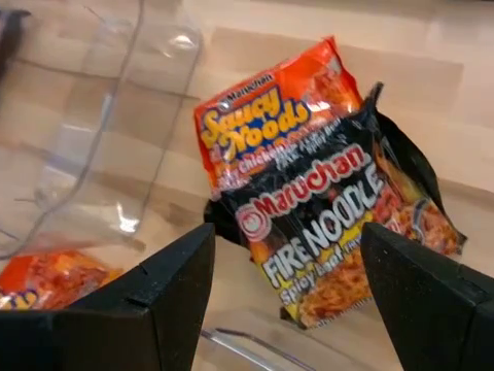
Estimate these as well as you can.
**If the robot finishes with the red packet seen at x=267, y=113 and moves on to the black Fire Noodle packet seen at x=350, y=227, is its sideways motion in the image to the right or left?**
right

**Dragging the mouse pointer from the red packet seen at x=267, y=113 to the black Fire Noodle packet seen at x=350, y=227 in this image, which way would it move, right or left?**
right

